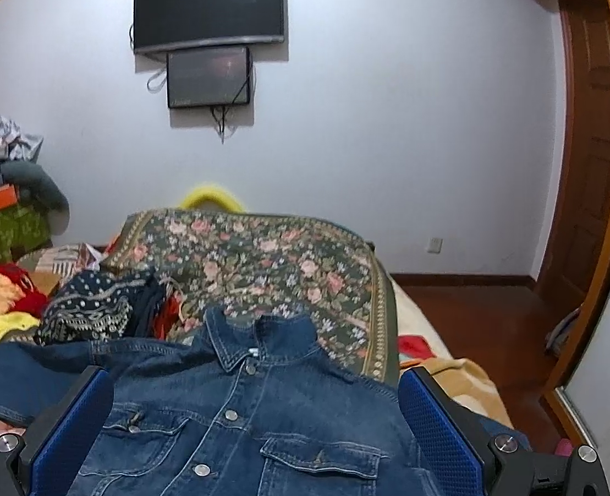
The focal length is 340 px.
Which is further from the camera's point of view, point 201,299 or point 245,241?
point 245,241

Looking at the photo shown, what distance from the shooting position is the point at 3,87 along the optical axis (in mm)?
1256

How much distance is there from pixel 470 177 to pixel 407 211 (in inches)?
17.39

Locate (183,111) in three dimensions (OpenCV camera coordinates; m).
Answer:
(-0.572, -0.685, 1.498)

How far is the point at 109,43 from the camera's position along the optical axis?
4.284 ft

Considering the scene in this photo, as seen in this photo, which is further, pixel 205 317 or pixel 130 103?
pixel 130 103

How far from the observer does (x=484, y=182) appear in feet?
5.77

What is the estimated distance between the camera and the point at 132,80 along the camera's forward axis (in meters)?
1.40

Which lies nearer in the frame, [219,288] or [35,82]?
[219,288]

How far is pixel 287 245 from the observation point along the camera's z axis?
2.886 ft

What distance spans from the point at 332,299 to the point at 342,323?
0.14 metres

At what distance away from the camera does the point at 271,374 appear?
473 mm

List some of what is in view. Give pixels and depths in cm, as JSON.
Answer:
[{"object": "floral bedspread", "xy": [252, 265], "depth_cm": 81.2}, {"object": "dark patterned garment", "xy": [93, 308], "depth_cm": 48.1}]

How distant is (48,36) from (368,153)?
1.91 meters

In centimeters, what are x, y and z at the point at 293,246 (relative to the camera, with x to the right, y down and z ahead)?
(-2.8, -0.4, 86.2)

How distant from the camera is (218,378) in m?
0.45

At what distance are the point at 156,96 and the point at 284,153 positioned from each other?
2.317 feet

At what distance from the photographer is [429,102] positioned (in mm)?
1574
